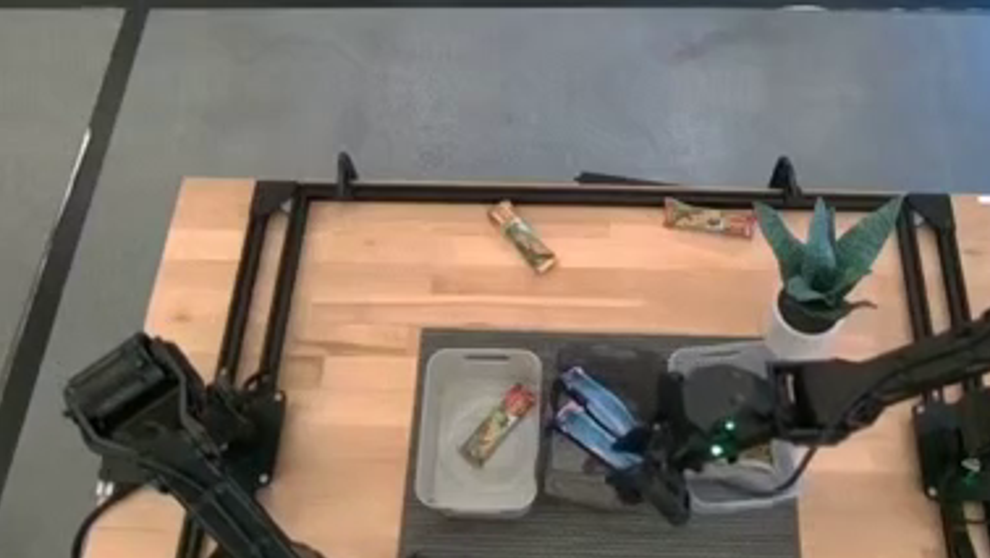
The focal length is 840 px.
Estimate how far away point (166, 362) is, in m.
0.68
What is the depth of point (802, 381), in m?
0.81
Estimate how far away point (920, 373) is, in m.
0.74
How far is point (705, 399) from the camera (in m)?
0.79
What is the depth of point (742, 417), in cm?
77.9
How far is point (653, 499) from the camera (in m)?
0.83
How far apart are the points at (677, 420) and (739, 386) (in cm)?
8.2
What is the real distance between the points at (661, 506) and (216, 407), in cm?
48.5
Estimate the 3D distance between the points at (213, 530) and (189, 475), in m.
0.05
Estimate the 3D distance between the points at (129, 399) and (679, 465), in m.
0.52
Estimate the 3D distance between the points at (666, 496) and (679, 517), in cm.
3.2
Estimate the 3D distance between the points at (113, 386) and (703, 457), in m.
0.55
